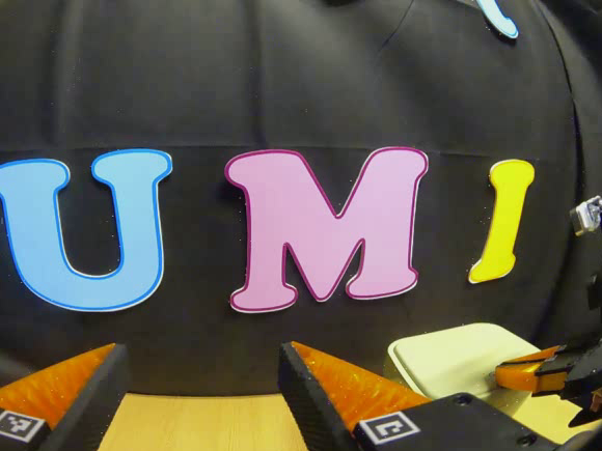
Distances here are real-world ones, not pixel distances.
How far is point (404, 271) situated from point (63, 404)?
0.581 m

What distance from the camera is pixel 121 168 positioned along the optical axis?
1.405ft

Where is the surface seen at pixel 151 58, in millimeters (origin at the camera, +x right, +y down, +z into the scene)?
(-214, -294, 410)

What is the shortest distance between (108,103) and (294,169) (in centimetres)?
31.0

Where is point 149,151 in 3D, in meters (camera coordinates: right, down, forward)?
(-0.217, -0.123, 0.436)

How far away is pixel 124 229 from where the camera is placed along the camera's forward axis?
17.58 inches

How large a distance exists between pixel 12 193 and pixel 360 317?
667 millimetres

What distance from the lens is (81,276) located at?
0.441 meters

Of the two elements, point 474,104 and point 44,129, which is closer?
point 44,129

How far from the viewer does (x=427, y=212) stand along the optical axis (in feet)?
1.892

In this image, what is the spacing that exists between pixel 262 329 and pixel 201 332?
0.105 m

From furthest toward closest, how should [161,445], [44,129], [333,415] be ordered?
1. [161,445]
2. [44,129]
3. [333,415]

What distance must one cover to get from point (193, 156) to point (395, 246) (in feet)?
1.243

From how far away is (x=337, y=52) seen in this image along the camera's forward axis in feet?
1.604

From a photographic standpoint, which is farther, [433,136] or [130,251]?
[433,136]

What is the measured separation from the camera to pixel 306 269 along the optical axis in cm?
53.7

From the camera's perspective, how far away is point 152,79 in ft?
1.370

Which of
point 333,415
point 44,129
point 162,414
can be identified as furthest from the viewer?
point 162,414

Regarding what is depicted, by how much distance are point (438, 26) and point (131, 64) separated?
0.601 meters

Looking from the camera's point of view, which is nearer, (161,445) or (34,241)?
(34,241)

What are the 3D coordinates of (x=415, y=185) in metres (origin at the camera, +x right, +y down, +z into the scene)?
(0.206, -0.074, 0.560)

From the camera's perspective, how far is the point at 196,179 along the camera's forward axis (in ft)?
1.522

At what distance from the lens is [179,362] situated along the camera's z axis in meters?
0.552
